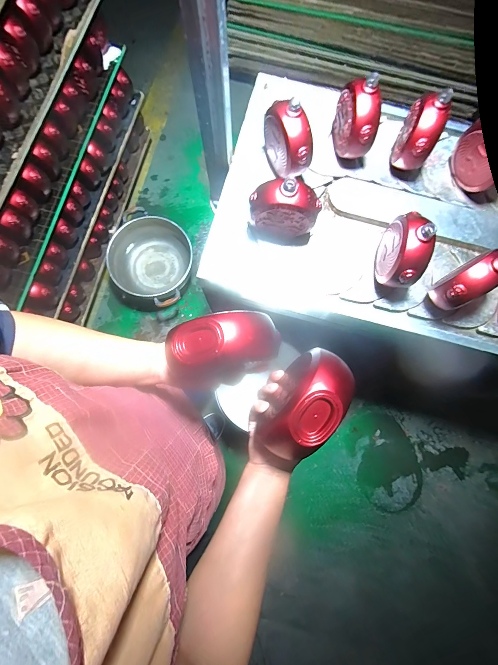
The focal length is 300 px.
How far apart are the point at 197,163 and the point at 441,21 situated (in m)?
1.03

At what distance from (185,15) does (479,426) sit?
1.46 m

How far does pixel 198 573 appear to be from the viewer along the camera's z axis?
0.32 meters

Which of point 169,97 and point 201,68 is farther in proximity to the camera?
point 169,97

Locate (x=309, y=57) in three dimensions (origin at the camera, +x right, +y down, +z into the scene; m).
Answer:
(0.252, -1.146, 1.245)

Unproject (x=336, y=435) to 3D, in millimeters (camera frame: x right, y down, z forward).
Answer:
(359, 420, 1223)

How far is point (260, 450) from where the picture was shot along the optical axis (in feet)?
1.29

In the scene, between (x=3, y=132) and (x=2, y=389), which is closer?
(x=2, y=389)

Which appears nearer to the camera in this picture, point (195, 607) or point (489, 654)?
point (195, 607)

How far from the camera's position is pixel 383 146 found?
71.4cm

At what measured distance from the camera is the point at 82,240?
41.69 inches

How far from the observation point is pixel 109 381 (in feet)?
1.28

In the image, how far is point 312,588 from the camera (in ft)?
3.62

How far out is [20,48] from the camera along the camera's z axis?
0.70 m

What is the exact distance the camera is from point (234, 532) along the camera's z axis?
34.0 centimetres

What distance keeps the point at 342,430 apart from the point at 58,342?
1.12m

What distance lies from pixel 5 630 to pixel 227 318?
261 mm

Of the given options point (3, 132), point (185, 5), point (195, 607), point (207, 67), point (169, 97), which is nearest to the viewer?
point (195, 607)

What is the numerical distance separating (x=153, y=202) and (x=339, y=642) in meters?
1.88

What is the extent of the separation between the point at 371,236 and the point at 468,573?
1.36 metres

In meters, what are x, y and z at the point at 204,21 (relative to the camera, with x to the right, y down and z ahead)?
(-0.061, -0.427, 0.410)

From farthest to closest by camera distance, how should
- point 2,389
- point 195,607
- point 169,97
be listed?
point 169,97, point 195,607, point 2,389

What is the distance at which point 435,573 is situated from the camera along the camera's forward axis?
3.677 feet
